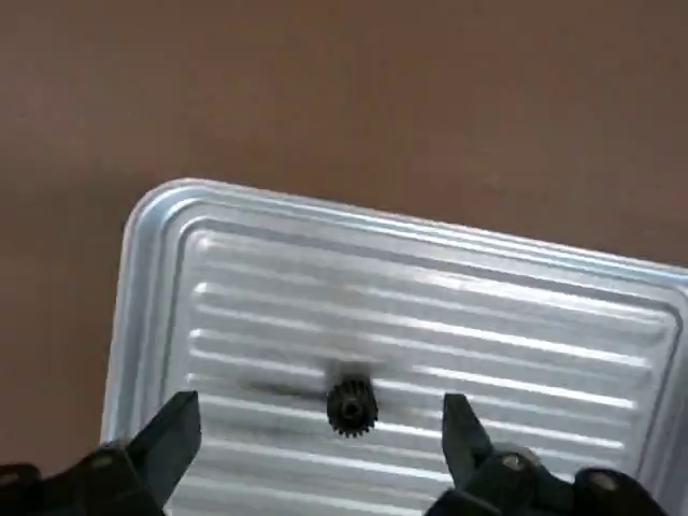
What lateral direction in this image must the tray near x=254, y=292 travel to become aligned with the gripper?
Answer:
Right
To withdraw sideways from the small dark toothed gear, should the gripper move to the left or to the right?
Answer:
Left
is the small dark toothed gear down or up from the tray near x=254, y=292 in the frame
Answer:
Down
